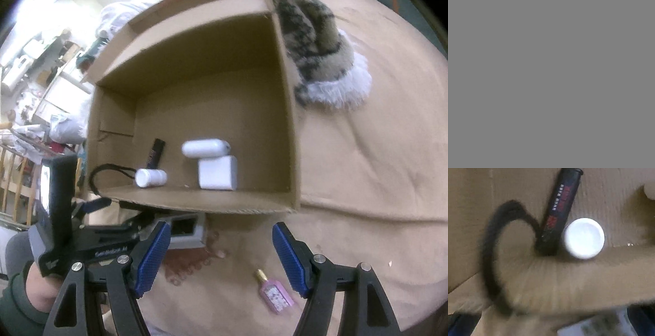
Out of the spot at pixel (639, 283) and the white cylindrical capped container at pixel (583, 237), the one further from the camera is the white cylindrical capped container at pixel (583, 237).
Given the spot at pixel (505, 238) and the spot at pixel (454, 214), the farther one from the lens is the spot at pixel (505, 238).
The estimated depth of the spot at pixel (536, 202) from the camera is 13.6 cm.
Relative to the camera, the spot at pixel (581, 334) sits at a depth of 11.6 cm.
